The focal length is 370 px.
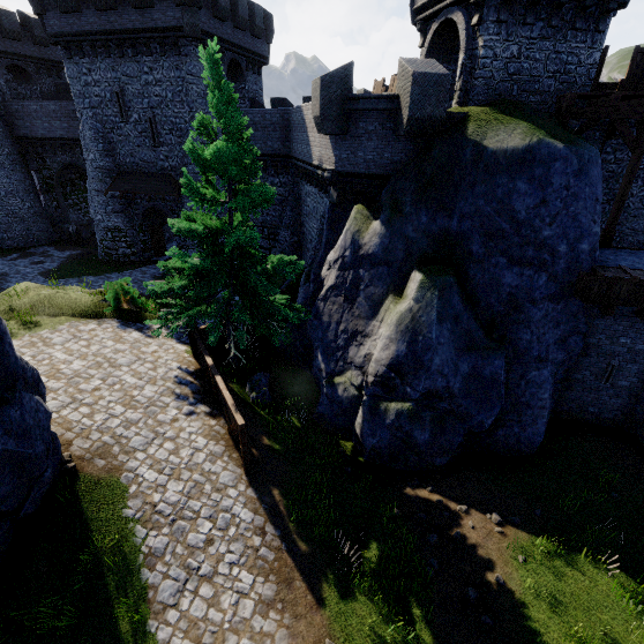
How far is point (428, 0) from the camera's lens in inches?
576

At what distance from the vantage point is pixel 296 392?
15724 millimetres

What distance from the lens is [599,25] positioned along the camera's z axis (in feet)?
42.6

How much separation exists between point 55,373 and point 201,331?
4844mm

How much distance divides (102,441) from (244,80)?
28.0 m

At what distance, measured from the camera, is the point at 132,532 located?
8845mm

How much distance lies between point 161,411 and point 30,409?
4282 mm

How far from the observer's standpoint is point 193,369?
13965mm

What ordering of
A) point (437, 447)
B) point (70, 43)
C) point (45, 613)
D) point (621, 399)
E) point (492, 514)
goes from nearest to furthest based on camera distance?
point (45, 613) → point (492, 514) → point (437, 447) → point (621, 399) → point (70, 43)

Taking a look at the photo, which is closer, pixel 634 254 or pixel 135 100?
pixel 634 254

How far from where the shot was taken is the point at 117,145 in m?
26.8

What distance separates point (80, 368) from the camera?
42.0ft

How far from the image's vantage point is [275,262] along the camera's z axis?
44.5 ft

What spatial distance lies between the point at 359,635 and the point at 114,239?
30144 millimetres

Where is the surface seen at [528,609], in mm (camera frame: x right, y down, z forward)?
(4794, 6699, 8230)

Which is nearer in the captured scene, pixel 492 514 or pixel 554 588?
pixel 554 588

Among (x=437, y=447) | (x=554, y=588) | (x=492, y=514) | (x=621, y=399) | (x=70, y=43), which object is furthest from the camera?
(x=70, y=43)

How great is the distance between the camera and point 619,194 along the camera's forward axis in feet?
44.3

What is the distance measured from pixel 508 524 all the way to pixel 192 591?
841 centimetres

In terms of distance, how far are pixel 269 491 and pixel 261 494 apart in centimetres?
27

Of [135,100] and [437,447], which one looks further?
[135,100]

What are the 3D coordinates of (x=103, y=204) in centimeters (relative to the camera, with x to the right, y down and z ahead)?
(-1623, -866, 2823)

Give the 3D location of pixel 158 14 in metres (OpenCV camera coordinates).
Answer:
(-9.27, -17.48, 21.93)
